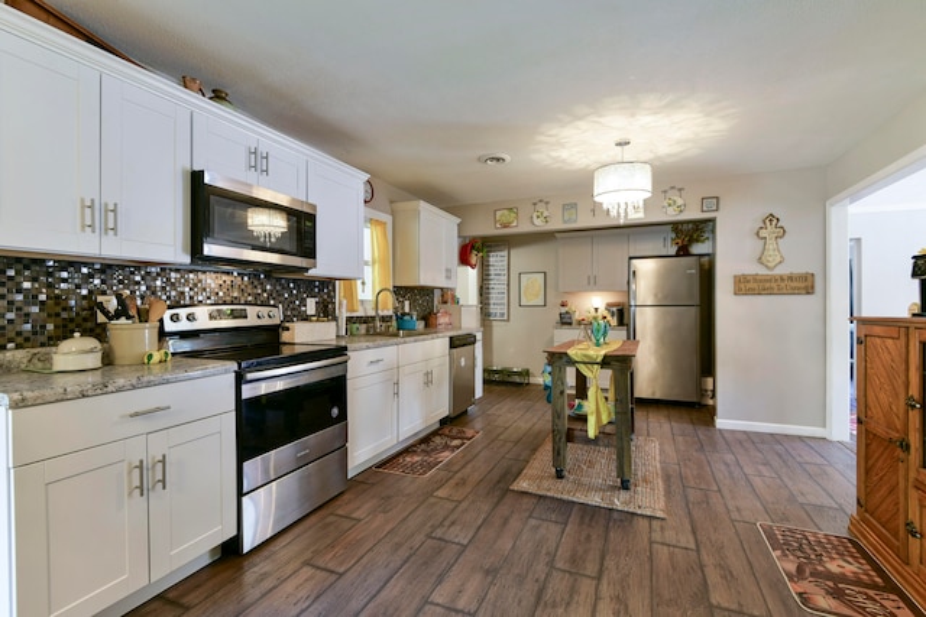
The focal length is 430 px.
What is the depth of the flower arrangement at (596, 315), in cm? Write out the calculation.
Opposite edges: (576, 315), (614, 317)
Actual size: about 31.0 cm
Size in the image = sqrt((614 - 576)^2 + (317 - 315)^2) = 38 px
Depth = focal length * actual size / size in the image = 430 * 31.0 / 38 = 350.8 cm
